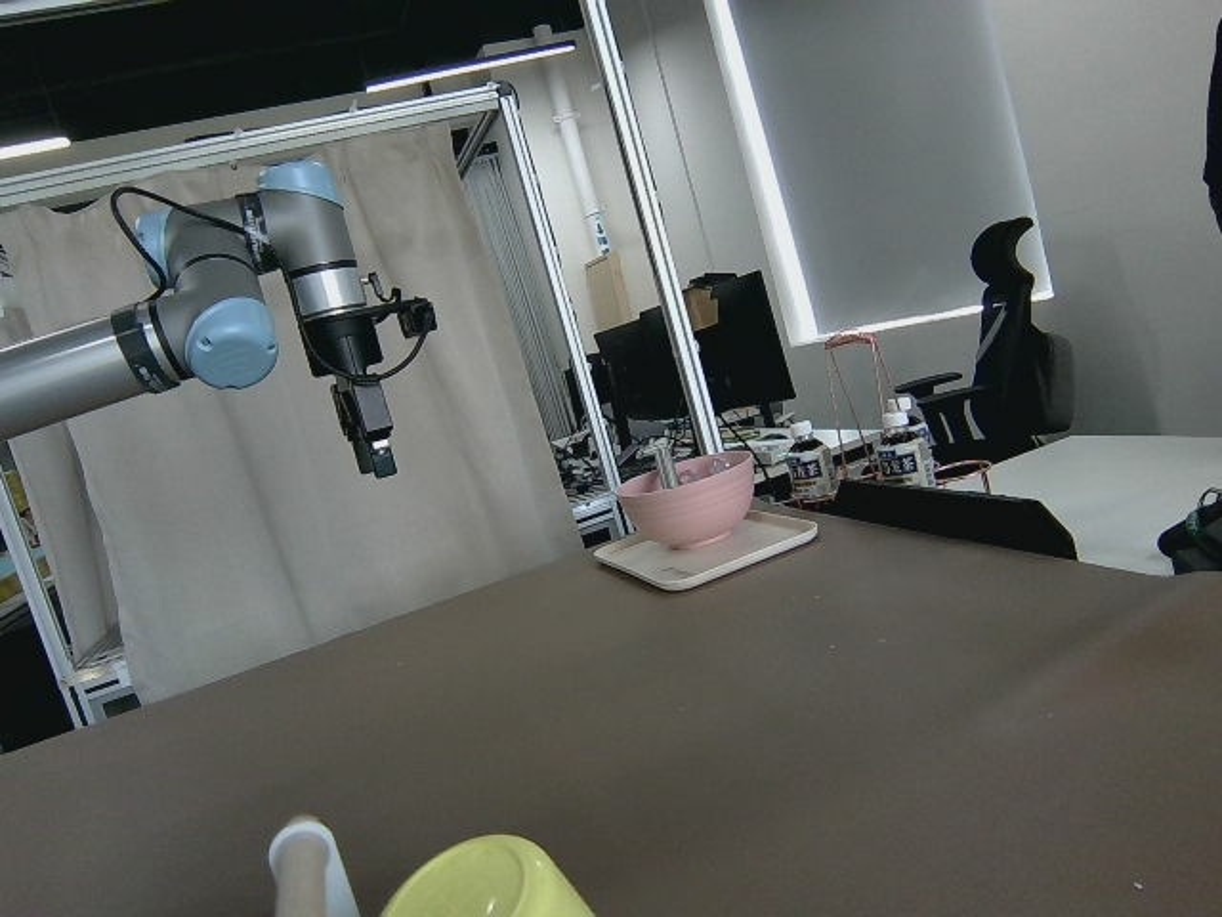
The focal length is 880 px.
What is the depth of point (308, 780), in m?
0.79
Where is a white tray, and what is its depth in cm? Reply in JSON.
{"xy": [760, 535], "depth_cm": 115.6}
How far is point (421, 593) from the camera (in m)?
1.89
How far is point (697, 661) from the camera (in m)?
0.81
